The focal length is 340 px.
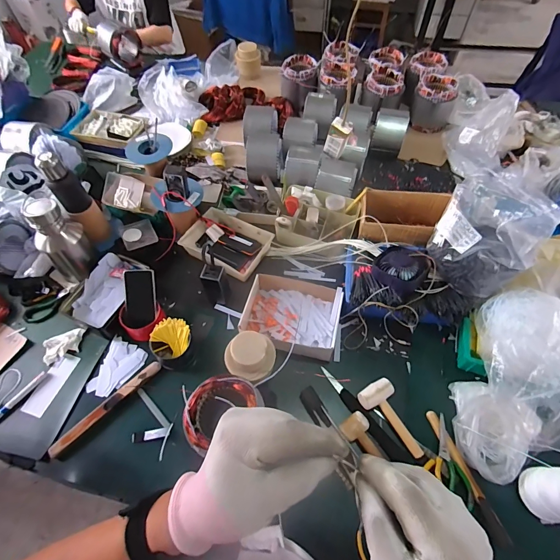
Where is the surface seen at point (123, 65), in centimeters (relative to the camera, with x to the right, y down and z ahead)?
(-71.5, -98.2, 153.9)

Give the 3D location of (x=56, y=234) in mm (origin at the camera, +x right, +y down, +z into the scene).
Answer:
(-576, -118, 868)

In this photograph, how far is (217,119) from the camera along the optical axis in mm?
1416

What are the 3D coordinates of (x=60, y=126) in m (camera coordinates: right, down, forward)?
(-0.823, -0.575, 1.264)

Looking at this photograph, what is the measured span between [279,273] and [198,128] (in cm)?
73.5

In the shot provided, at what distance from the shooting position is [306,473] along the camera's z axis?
242 mm

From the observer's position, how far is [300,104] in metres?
1.426

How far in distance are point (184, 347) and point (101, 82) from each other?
1.204m

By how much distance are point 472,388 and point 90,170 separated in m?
1.312

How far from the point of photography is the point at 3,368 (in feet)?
2.838

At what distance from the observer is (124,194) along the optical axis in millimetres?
1079

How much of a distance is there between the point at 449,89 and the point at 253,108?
0.744 metres

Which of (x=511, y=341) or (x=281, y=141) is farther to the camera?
(x=281, y=141)

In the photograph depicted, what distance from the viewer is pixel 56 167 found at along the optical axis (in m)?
0.862

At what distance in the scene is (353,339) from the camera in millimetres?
906

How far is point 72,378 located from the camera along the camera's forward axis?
2.788 feet

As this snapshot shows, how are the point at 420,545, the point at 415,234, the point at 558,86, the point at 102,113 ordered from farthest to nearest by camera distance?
the point at 558,86 > the point at 102,113 > the point at 415,234 > the point at 420,545

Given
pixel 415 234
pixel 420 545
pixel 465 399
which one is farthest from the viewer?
pixel 415 234

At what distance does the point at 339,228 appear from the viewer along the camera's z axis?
1008 millimetres

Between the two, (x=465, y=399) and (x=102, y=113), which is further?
(x=102, y=113)

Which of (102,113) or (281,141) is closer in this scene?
(281,141)

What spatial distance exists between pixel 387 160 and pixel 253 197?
1.841 ft

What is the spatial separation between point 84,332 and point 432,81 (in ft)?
4.876
